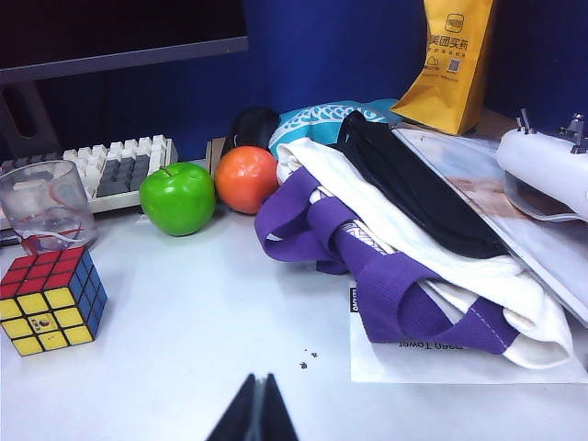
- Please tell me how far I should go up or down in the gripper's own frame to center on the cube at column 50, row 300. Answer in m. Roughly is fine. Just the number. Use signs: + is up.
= -0.13
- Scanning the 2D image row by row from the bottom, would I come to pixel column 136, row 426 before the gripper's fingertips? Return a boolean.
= True
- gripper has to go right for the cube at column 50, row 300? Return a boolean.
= False
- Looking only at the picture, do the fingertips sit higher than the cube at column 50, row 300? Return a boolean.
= False
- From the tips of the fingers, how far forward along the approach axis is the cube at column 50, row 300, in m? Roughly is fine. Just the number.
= 0.17
